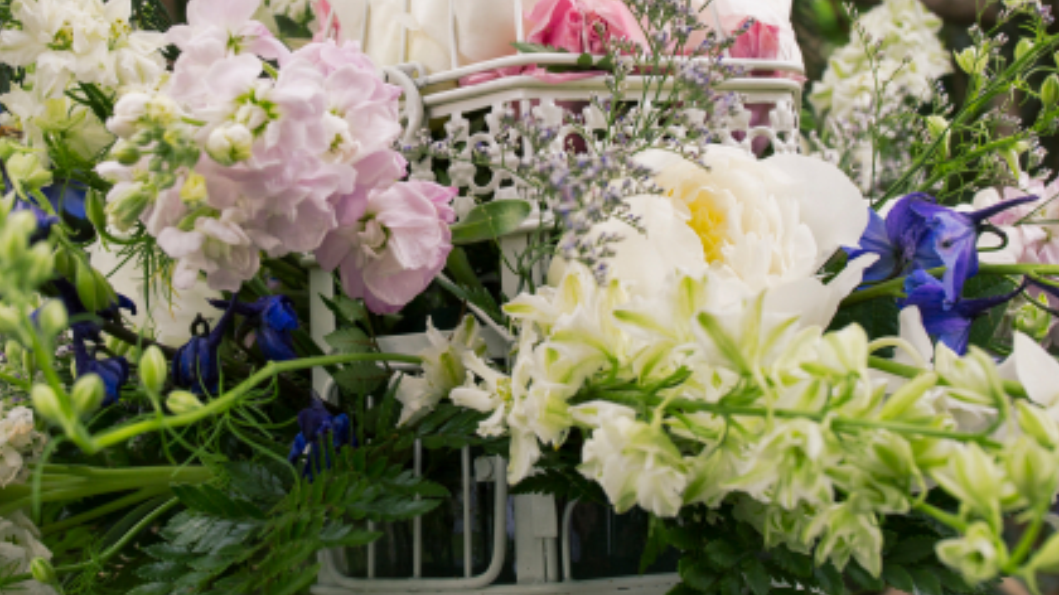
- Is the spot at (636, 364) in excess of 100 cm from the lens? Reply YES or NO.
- NO
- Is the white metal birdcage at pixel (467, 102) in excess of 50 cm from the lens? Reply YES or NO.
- YES
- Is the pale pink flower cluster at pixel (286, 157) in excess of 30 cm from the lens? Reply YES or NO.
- YES
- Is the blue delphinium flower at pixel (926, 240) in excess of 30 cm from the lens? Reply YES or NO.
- YES
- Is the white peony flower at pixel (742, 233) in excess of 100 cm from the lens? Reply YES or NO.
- NO
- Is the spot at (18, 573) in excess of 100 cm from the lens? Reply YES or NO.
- NO
